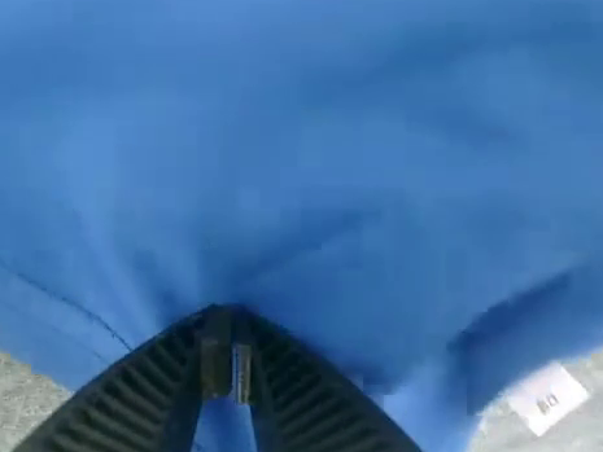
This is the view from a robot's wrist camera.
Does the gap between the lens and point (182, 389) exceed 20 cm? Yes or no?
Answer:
No
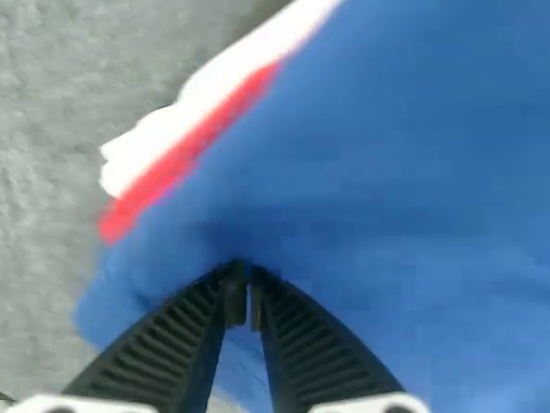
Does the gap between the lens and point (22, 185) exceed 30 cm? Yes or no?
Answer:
No
